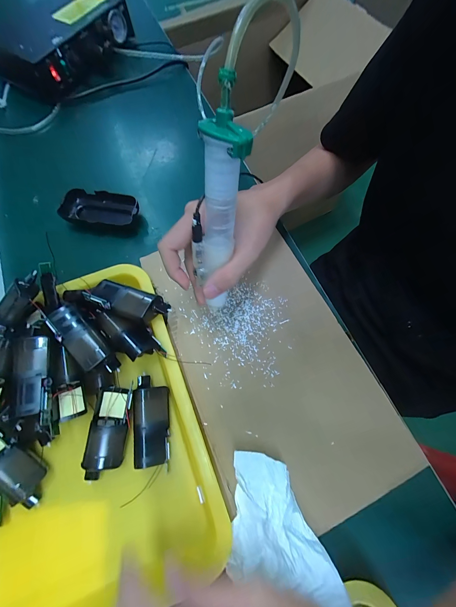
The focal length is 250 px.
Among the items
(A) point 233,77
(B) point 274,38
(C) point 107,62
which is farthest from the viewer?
(B) point 274,38

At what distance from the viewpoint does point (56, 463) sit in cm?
26.8

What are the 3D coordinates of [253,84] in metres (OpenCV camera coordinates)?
(0.087, -0.748, 0.857)

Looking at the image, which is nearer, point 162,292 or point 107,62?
point 162,292

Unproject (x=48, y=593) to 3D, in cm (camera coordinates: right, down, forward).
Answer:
(-16.7, 27.0, 23.3)

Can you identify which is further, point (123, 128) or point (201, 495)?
point (123, 128)

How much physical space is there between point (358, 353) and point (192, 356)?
0.200 metres

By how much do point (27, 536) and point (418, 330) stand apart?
50.6 cm

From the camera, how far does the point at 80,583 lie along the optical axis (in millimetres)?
236

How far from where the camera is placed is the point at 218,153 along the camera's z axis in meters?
0.166

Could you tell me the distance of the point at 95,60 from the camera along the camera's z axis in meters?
0.504

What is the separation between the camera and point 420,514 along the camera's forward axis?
0.818ft

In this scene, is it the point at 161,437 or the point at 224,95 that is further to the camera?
the point at 161,437

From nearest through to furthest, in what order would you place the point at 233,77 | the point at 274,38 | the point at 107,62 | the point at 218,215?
the point at 233,77 → the point at 218,215 → the point at 107,62 → the point at 274,38

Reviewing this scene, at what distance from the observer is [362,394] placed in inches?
11.13

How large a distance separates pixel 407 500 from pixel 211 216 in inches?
13.33

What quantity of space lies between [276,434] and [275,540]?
0.280 ft

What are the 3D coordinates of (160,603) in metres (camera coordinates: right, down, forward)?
(-0.039, 0.173, 0.144)

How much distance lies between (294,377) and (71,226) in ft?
1.253

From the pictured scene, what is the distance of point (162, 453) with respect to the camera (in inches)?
10.19

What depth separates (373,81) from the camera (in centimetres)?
27.0

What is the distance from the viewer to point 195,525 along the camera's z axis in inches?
9.57

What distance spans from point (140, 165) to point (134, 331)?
1.818 ft
